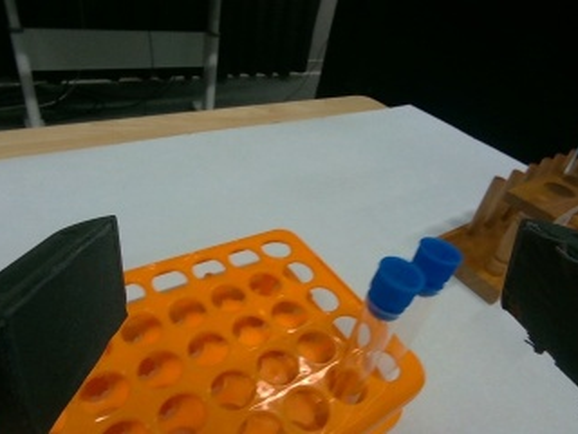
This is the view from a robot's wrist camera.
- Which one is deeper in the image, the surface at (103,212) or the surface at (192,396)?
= surface at (103,212)
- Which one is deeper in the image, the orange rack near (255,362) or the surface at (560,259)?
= orange rack near (255,362)
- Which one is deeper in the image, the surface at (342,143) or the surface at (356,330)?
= surface at (342,143)
